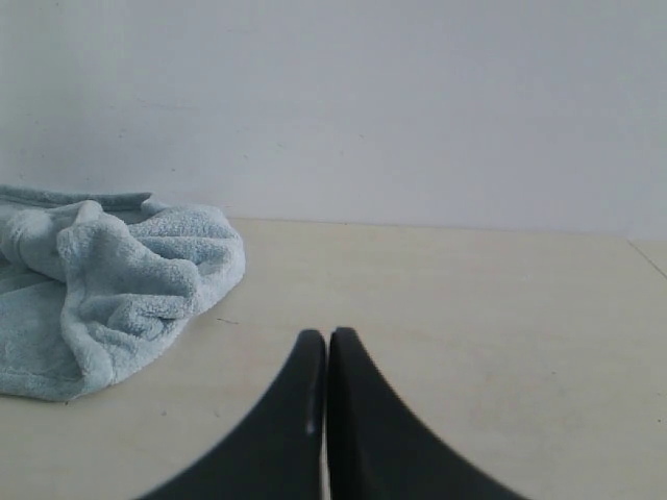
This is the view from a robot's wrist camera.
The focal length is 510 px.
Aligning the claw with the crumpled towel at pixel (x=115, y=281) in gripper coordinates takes 7.4 inches to the left and 5.2 inches down.
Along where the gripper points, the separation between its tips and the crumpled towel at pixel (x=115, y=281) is 12.4 inches.
